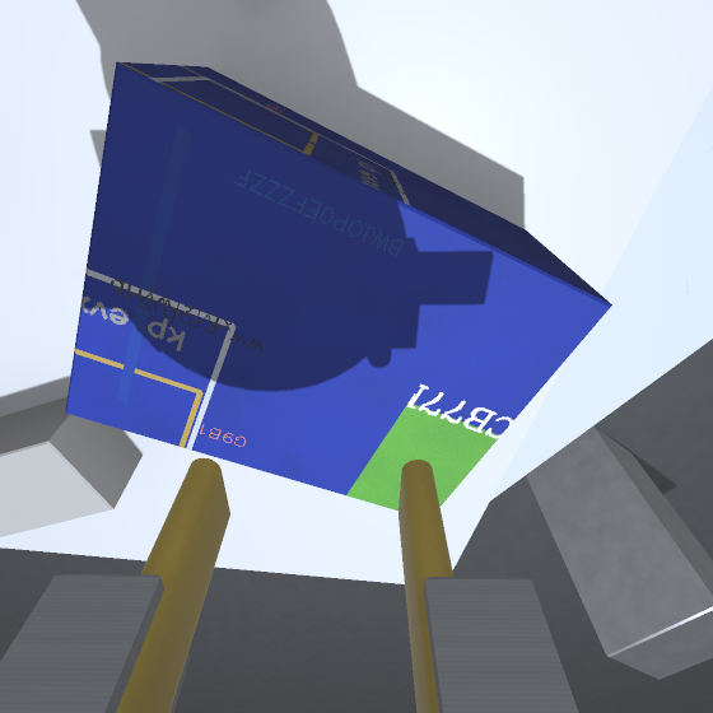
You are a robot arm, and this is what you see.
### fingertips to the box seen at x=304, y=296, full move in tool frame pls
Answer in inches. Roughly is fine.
Go 0 in left, 1 in up and 2 in forward.

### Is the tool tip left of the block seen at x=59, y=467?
Nope.

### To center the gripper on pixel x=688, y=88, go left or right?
Right, judging by the image.

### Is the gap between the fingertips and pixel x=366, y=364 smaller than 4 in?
Yep.

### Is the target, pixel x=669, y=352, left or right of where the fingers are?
Right, that's it.

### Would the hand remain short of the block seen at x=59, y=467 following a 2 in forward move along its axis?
Yep.

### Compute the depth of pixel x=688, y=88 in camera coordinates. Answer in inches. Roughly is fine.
It's about 7 in away.

